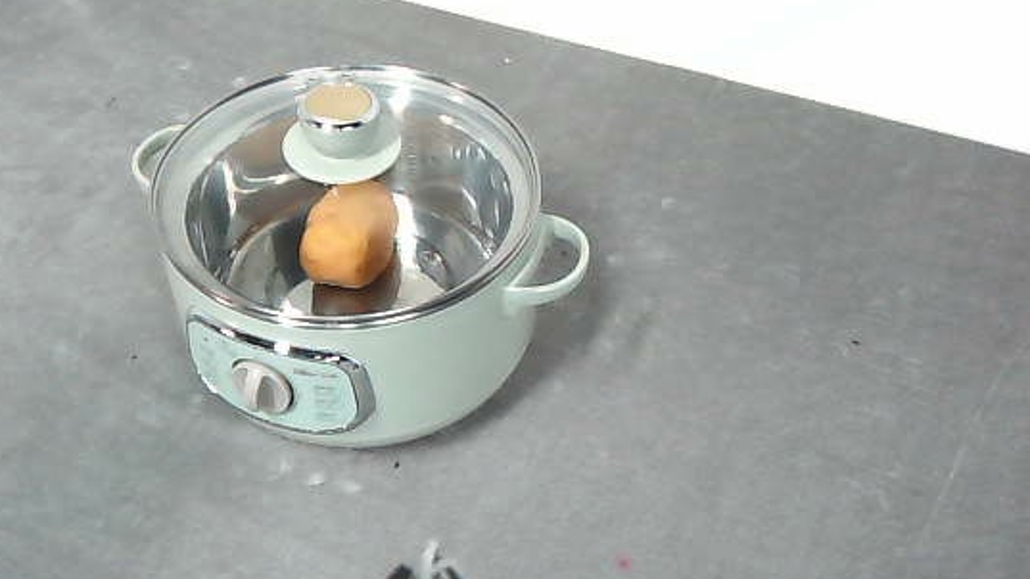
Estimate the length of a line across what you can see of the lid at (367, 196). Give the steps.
True size ≈ 24.1 cm
Edge pixels: (152, 196), (538, 196)
Size in pixels = 538 - 152 = 386 px
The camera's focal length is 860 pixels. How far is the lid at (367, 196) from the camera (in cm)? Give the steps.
Distance = focal length * true size / size in pixels = 860 * 24.1 / 386 = 53.7 cm
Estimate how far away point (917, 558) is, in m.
0.527
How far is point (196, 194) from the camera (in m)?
0.565
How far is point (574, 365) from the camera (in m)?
0.619
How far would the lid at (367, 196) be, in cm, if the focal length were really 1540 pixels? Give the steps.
Distance = focal length * true size / size in pixels = 1540 * 24.1 / 386 = 96.2 cm
